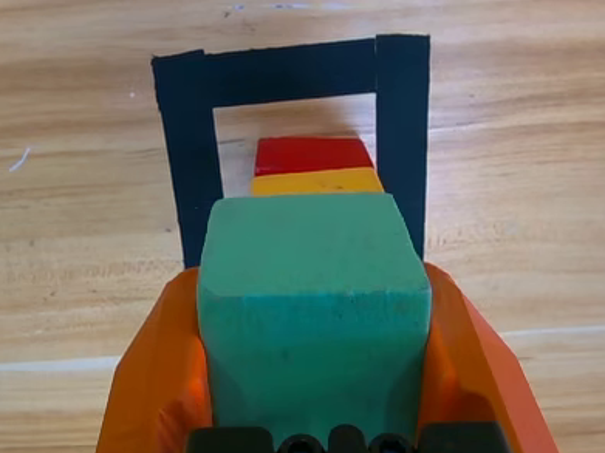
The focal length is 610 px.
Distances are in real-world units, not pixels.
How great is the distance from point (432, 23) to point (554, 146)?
0.227 ft

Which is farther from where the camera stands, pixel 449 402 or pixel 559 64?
pixel 559 64

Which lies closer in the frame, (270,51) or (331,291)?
(331,291)

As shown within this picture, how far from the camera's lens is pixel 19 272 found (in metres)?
0.255

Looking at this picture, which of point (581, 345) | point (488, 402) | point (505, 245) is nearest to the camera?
point (488, 402)

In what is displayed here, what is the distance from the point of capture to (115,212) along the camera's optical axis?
24.7 cm

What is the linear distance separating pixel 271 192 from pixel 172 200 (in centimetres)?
7.6

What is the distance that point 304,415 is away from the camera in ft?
0.377

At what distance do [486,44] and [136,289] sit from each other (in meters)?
0.171

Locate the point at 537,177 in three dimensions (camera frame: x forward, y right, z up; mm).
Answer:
(249, 94, 20)

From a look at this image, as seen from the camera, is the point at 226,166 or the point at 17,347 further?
the point at 17,347

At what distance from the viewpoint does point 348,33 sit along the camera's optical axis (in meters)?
0.225

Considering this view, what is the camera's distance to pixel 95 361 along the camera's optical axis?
27.3 cm

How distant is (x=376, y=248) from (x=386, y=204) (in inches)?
0.64

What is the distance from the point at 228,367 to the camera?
0.110 m

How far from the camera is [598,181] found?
0.251 metres

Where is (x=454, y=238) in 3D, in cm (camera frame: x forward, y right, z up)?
(25.8, 6.3, -0.5)

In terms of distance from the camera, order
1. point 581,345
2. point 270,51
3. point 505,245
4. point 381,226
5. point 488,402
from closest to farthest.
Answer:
point 488,402
point 381,226
point 270,51
point 505,245
point 581,345

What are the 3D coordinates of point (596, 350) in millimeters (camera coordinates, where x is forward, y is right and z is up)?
(282, 134, -57)

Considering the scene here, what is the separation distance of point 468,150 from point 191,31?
0.115m

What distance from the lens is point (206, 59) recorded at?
0.743 feet

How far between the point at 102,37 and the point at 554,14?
16.4 cm

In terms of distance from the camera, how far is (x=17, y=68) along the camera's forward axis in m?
0.224
